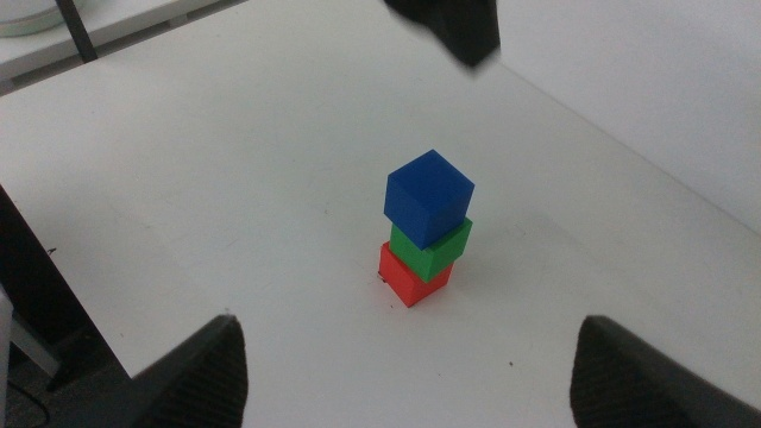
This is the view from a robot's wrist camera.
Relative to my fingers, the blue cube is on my right.
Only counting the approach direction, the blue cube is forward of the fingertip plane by 30.5 cm.
